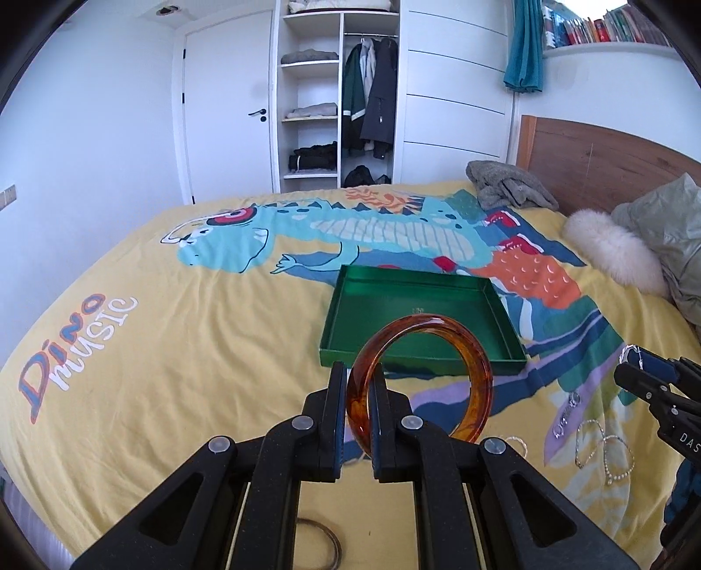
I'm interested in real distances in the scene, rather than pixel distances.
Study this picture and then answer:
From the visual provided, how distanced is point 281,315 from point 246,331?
0.067m

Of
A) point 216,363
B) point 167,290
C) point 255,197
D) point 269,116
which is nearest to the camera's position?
point 216,363

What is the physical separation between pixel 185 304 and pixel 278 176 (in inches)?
49.75

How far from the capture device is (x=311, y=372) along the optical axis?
35.3cm

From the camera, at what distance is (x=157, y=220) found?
0.933 meters

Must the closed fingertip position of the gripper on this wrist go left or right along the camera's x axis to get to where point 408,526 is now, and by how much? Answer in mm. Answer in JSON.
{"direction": "right", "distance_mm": 52}

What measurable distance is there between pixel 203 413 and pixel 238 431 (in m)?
0.057

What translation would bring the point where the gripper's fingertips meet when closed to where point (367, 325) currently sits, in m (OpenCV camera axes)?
(0.018, 0.007, 0.295)

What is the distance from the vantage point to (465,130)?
127.6cm

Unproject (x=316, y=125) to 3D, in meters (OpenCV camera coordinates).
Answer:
(-0.298, -1.288, 1.696)

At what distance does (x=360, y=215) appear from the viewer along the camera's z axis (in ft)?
2.731

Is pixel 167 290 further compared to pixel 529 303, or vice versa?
pixel 167 290

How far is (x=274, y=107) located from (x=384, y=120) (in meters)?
0.639

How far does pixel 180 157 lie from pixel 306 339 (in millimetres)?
2449

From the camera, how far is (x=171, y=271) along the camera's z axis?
0.549m

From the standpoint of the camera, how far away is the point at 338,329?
0.417 m

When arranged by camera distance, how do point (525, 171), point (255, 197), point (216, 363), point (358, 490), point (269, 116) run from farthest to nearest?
point (269, 116), point (255, 197), point (525, 171), point (216, 363), point (358, 490)

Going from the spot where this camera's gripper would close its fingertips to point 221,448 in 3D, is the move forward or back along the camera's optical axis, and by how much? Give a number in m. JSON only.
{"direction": "back", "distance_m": 0.071}

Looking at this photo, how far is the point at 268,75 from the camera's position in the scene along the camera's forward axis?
4.782ft

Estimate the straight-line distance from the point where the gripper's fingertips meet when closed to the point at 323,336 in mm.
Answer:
238

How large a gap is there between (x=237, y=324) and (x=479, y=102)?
5.534ft

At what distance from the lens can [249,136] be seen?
176.3 cm

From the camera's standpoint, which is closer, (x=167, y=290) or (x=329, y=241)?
(x=167, y=290)

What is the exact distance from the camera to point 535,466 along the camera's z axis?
0.737 feet

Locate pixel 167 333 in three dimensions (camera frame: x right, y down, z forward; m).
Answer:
(-0.334, 0.061, 0.390)

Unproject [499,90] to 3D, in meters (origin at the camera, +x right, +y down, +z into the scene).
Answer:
(0.858, -1.245, 1.083)
